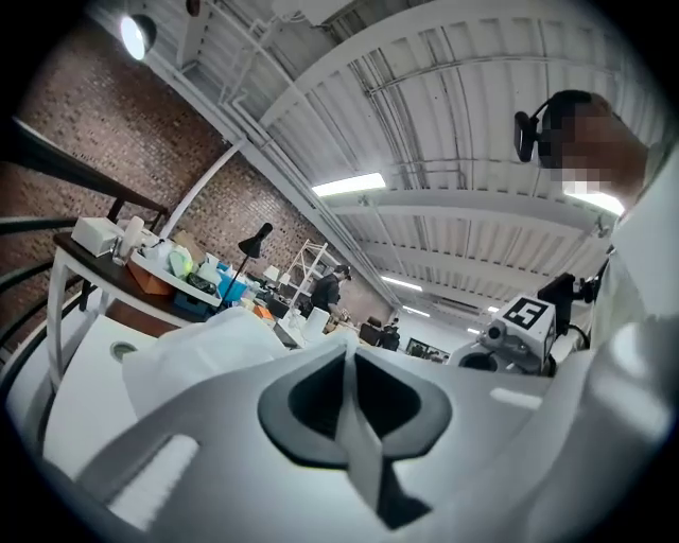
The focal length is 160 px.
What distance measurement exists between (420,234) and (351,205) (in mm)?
1463

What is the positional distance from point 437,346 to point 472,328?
1.219m

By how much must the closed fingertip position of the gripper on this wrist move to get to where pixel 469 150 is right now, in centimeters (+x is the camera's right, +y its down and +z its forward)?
(131.3, -129.4, 109.4)

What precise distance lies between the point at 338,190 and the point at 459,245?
2369mm

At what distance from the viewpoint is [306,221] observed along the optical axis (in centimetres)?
327.4

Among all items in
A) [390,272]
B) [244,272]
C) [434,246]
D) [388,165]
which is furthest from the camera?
[390,272]

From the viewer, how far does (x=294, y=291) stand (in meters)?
3.287

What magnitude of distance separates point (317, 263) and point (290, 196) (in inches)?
61.29

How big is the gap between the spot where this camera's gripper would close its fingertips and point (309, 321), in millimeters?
1052

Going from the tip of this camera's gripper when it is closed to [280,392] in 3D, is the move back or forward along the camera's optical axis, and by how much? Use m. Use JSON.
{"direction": "back", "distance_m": 0.050}

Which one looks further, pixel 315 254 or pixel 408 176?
pixel 315 254

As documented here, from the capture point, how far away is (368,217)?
3.311m

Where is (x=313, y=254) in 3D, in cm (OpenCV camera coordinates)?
(-66.1, -29.4, 344.3)

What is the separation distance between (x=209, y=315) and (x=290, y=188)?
113.06 inches

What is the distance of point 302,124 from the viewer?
184.3 cm

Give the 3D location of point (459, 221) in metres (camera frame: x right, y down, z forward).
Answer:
(1.793, -0.719, 2.125)

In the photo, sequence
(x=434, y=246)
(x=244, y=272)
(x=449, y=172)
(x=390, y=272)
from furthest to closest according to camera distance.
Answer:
(x=390, y=272) → (x=434, y=246) → (x=244, y=272) → (x=449, y=172)

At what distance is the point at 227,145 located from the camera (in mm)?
1837

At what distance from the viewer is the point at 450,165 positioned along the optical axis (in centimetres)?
150.1

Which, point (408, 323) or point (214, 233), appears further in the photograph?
point (408, 323)

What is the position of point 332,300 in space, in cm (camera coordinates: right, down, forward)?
(-14.1, 41.5, 197.2)

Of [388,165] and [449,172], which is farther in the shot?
[388,165]

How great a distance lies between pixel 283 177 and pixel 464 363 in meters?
3.335

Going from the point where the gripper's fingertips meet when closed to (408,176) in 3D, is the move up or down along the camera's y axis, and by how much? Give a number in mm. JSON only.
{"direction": "up", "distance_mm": 1309}

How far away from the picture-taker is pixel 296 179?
98.70 inches

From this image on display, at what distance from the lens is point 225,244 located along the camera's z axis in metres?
2.214

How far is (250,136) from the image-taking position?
196.1 centimetres
